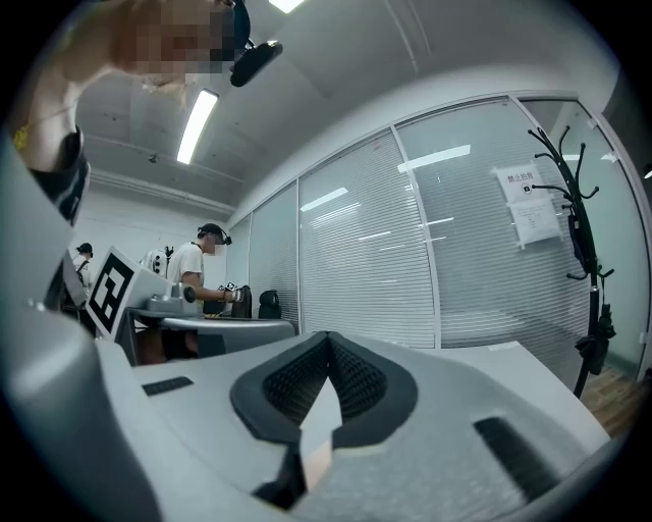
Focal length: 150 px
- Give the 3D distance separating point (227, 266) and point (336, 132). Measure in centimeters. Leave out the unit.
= 279
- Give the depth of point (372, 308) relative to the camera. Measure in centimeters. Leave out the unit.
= 94
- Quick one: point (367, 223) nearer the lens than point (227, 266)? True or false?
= true
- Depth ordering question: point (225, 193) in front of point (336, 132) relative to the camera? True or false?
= false
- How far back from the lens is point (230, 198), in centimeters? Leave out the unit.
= 302
